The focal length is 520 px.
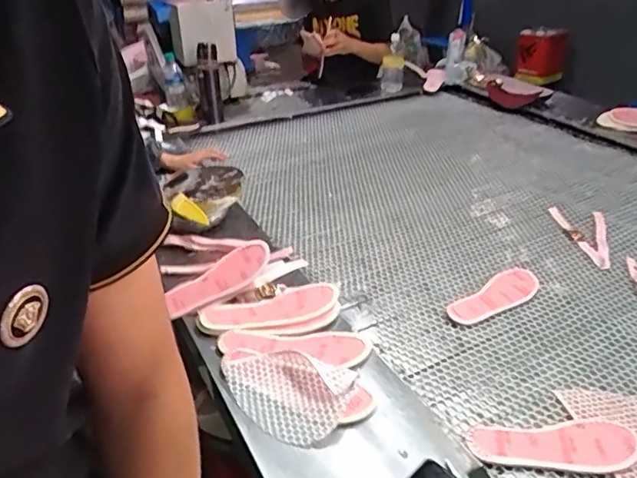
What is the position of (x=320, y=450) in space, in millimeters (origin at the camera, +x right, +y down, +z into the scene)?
(2, 282, 698)

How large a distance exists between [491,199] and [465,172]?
0.716ft

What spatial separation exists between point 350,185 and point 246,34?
0.832m

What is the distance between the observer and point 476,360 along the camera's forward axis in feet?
2.849

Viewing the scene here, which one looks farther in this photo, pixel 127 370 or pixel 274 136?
pixel 274 136

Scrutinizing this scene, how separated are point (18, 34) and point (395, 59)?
187.5 cm

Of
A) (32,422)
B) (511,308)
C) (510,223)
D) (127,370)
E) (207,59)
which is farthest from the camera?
(207,59)

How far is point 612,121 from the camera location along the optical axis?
5.311 ft

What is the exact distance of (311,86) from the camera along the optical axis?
2.102 meters

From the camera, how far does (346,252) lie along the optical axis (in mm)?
1196

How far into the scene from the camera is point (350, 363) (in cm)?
82.8

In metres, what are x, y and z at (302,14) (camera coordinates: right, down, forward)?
(-0.065, -0.907, 2.125)

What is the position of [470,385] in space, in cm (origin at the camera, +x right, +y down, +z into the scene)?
(24.0, 23.0, 82.6)

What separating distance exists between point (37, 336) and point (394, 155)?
5.279 ft

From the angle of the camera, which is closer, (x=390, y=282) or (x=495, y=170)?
(x=390, y=282)

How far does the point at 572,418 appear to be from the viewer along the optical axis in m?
0.760

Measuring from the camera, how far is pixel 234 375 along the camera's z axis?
31.43 inches

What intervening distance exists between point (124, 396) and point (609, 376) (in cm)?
78.3

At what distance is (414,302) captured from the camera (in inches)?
39.26

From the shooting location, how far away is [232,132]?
71.69 inches

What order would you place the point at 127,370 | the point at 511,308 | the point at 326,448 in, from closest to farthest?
the point at 127,370 → the point at 326,448 → the point at 511,308

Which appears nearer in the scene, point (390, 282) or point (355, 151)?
point (390, 282)

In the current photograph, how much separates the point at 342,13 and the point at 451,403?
1.835 m
